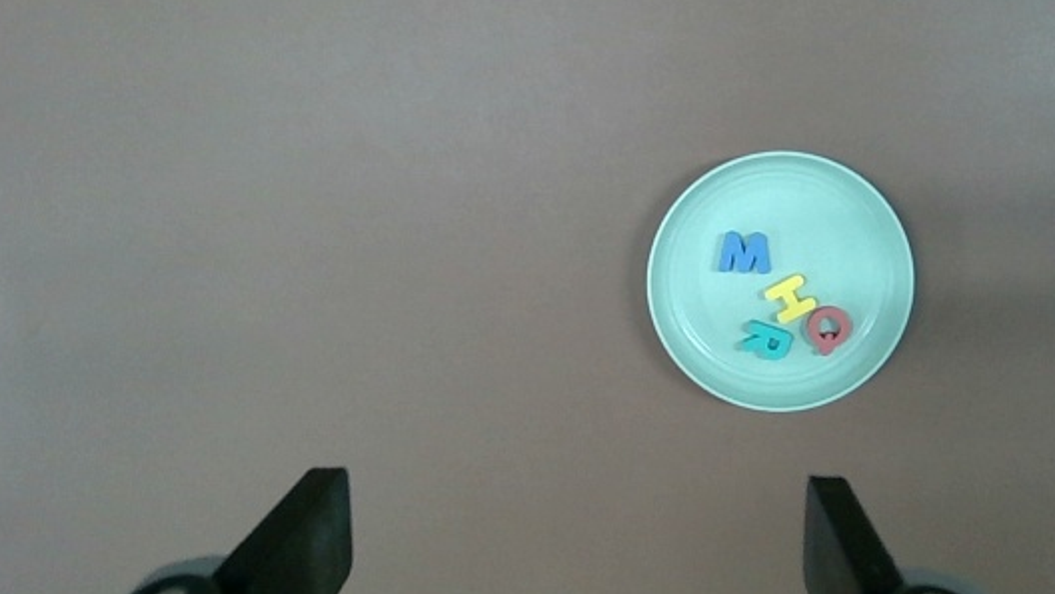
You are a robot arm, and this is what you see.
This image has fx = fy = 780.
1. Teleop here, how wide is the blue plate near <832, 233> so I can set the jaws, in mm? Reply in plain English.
Width-wise, the blue plate near <832, 233> comes in at 198 mm.
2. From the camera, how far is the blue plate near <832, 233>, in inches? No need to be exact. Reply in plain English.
The camera is separated from the blue plate near <832, 233> by 24 in.
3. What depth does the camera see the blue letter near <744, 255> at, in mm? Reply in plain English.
The blue letter near <744, 255> is at a depth of 601 mm.
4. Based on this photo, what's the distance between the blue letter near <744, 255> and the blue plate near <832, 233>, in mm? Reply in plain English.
The blue plate near <832, 233> lies at a distance from the blue letter near <744, 255> of about 70 mm.
